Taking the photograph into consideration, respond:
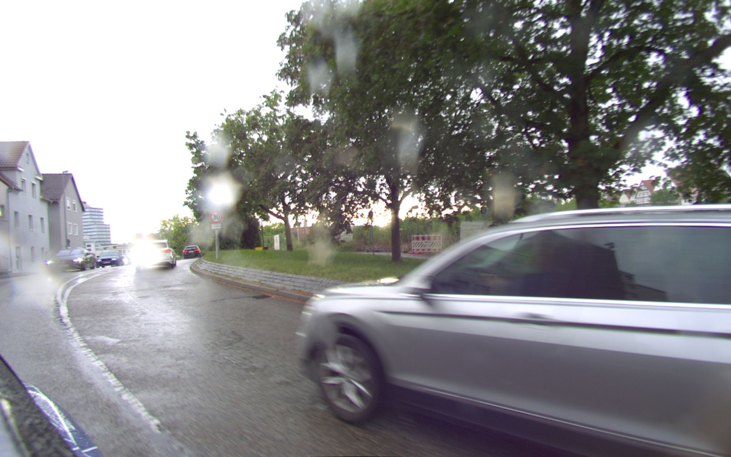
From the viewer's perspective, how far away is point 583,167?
725 cm

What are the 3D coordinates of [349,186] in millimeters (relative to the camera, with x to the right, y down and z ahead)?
(-369, -1418, 13681)

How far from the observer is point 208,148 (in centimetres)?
2050

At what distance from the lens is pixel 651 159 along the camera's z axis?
326 inches

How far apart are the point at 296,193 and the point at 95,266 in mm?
21147

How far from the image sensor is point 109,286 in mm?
13400

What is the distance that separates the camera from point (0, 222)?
27.8 meters

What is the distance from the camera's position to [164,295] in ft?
33.4

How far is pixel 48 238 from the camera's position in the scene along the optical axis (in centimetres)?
3583

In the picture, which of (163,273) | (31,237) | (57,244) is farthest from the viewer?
(57,244)

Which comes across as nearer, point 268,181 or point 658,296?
point 658,296

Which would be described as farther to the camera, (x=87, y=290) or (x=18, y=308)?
(x=87, y=290)

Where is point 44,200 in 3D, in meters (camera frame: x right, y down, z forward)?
(-28.88, -2.33, 34.75)

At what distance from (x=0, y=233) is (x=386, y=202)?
2950 cm

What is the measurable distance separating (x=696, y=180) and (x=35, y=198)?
44635 mm

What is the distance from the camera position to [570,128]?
743 cm

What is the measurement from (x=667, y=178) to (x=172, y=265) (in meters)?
20.6

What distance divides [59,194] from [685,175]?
51.5 metres

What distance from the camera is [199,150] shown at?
20.7 metres

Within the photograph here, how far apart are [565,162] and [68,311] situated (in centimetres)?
1026

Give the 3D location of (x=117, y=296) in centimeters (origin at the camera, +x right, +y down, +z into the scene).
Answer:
(-667, 184, 1045)

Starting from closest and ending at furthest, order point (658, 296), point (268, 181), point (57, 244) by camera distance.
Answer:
point (658, 296) < point (268, 181) < point (57, 244)

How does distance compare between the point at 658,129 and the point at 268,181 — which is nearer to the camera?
the point at 658,129
